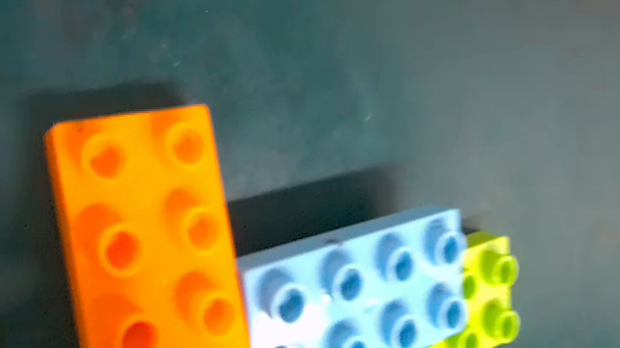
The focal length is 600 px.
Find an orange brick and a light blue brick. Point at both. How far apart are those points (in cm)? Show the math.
Orange brick: at (134, 169), depth ≈ 10.5 cm
Light blue brick: at (354, 295), depth ≈ 13.2 cm
Gap in the image plane ≈ 4.9 cm
Depth gap = 13.2 - 10.5 = 2.7 cm
Distance = √(gap in the image plane² + depth gap²) = √(4.9² + 2.7²) = 5.6 cm
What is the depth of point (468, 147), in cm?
18.0
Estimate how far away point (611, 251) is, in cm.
22.8
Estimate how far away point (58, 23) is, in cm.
11.6
